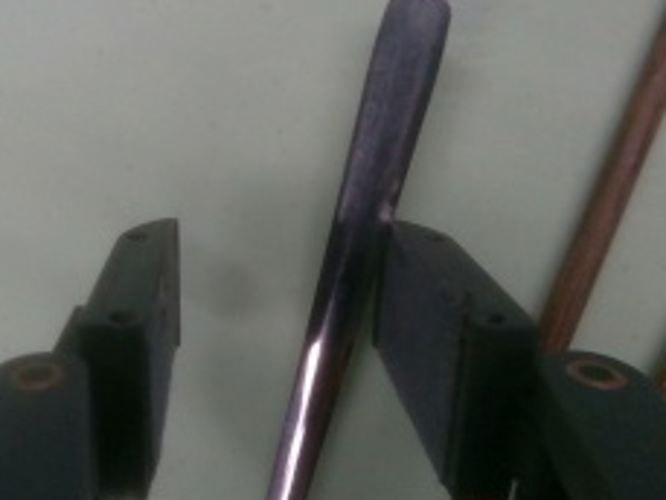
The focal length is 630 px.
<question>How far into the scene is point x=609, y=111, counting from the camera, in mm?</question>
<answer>roughly 111 millimetres</answer>
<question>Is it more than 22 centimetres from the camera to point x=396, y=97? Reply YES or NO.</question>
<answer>NO</answer>
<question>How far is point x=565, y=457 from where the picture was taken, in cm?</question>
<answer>roughly 6.4 centimetres</answer>
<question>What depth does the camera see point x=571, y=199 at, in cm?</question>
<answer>roughly 11.3 centimetres</answer>
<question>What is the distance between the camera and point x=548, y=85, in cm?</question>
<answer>roughly 11.2 centimetres</answer>
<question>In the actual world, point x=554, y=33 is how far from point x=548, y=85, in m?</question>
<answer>roughly 0.009 metres</answer>
